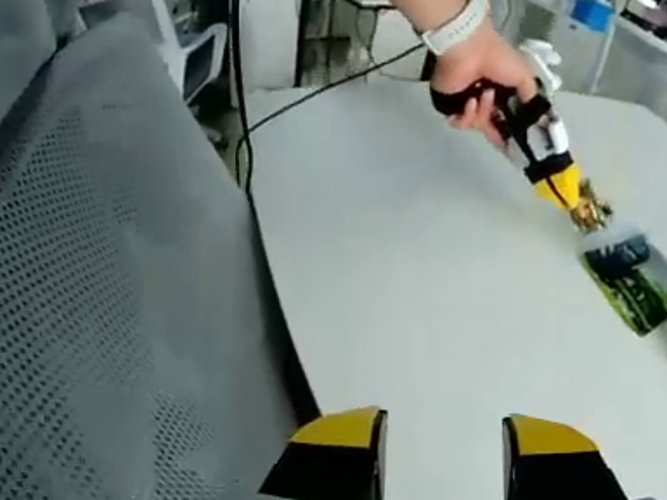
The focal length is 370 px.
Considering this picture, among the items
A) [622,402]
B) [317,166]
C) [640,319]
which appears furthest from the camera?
[317,166]

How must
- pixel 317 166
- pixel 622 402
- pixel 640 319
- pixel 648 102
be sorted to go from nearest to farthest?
pixel 622 402 → pixel 640 319 → pixel 317 166 → pixel 648 102

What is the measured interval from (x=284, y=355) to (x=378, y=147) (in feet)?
0.887

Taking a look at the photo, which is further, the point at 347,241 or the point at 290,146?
the point at 290,146

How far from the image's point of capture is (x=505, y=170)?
41.7 centimetres

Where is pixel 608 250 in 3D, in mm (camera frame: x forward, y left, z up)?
(325, -304, -1)

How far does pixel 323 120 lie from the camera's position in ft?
1.530

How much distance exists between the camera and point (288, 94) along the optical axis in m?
0.514

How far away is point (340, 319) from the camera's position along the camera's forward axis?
0.274 m

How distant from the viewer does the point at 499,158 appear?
0.434 m

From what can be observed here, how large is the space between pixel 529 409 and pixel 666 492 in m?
0.154

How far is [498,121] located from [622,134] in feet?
1.679

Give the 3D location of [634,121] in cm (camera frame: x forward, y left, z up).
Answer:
(64.1, -72.3, 33.3)

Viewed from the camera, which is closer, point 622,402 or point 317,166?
point 622,402

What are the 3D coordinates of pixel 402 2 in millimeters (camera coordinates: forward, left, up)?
(253, -43, 207)

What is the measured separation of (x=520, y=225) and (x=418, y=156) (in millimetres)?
148

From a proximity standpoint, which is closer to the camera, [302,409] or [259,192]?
[302,409]

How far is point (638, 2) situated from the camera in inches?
114.32

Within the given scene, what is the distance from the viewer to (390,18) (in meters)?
1.710

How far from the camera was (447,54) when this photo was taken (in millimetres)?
274

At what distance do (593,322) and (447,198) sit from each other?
0.648 feet

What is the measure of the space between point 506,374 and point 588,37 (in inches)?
114.42

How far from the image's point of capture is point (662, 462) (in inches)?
6.64
